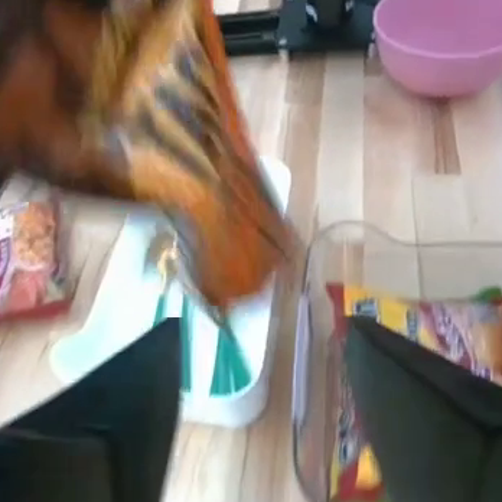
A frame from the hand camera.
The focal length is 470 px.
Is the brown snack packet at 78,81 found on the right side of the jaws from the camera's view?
No
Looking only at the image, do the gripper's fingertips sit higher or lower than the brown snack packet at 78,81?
In the image, the gripper's fingertips appear lower than the brown snack packet at 78,81.
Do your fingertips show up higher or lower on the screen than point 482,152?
In the picture, the fingertips appear lower than point 482,152.
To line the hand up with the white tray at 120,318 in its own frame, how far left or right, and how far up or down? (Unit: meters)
It's 0.097 meters left and 0.117 meters down.
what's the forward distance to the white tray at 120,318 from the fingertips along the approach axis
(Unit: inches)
The white tray at 120,318: 9.4 inches.
